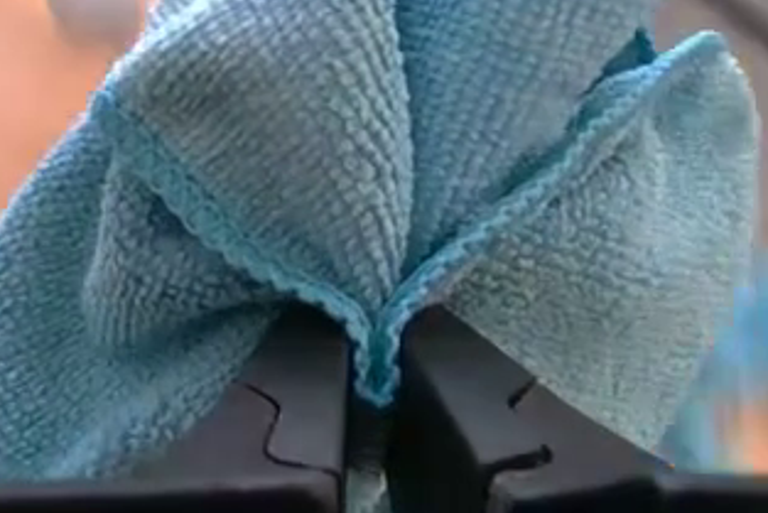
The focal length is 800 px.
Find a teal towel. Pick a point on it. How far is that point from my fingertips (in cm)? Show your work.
Where the fingertips would meet: pixel (369, 320), depth: about 10.9 cm
Teal towel: pixel (381, 155), depth: about 9.4 cm
Ahead = object depth - fingertip depth = 9.4 - 10.9 = -1.5 cm
Right of the fingertips: about 0.0 cm
Down from the fingertips: about -2.2 cm
Total distance = sqrt(ahead^2 + right^2 + down^2) = sqrt((-1.5)^2 + 0.0^2 + (-2.2)^2) = 2.7 cm
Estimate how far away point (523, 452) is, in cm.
6.3
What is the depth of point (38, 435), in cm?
10.9
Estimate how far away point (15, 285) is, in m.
0.111
